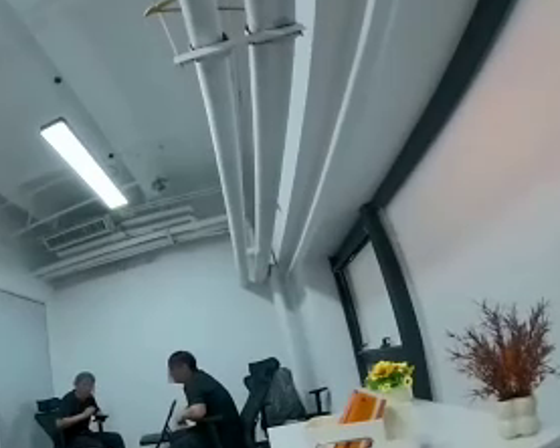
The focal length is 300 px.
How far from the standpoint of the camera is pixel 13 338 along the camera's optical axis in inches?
95.33

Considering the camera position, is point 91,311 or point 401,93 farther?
point 91,311

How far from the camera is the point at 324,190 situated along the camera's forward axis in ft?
6.133

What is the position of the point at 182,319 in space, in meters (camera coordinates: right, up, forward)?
(-1.170, -1.170, 3.532)

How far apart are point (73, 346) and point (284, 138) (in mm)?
3704

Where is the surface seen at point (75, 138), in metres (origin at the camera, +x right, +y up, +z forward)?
(-1.419, 0.720, 1.957)

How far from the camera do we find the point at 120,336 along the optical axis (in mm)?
3328

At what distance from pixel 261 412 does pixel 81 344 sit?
8.485ft

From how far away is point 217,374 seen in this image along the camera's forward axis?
10.758ft

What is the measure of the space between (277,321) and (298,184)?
84.58 inches

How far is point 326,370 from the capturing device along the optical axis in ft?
8.368

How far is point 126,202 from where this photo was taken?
2.856 metres

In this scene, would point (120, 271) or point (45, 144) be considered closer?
point (45, 144)

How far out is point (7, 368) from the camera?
2.150 m

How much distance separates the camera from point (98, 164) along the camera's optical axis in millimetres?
2285

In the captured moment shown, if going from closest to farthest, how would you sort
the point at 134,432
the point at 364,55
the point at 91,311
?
the point at 364,55
the point at 134,432
the point at 91,311

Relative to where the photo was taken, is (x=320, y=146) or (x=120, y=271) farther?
(x=120, y=271)

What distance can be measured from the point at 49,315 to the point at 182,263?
2.102 meters

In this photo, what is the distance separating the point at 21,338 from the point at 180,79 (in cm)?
333.1

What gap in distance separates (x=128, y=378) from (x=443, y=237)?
356.0 centimetres

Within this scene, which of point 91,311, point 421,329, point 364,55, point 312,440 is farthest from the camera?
point 91,311

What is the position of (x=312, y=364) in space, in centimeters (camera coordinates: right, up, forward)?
(39.9, -142.4, 305.4)

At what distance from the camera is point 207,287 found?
375.4 cm
